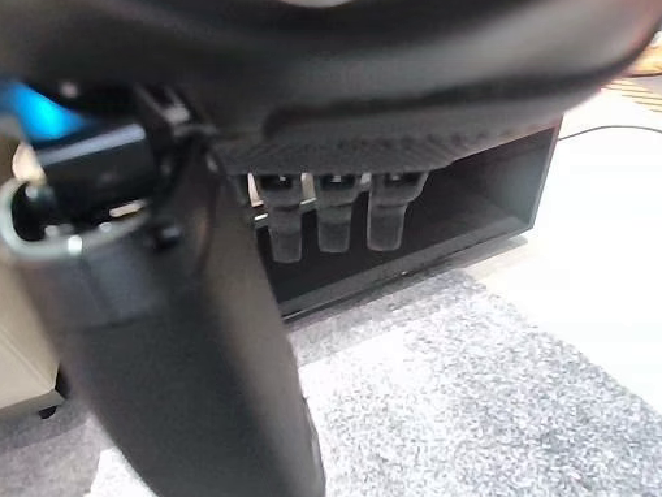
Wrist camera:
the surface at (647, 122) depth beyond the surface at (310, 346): 42.1 cm.
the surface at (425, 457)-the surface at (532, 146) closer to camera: The surface at (425, 457).
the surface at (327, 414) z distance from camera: 46.5 cm.
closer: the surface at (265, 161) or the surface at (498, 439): The surface at (265, 161).
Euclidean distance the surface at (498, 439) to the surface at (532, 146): 43.3 cm.
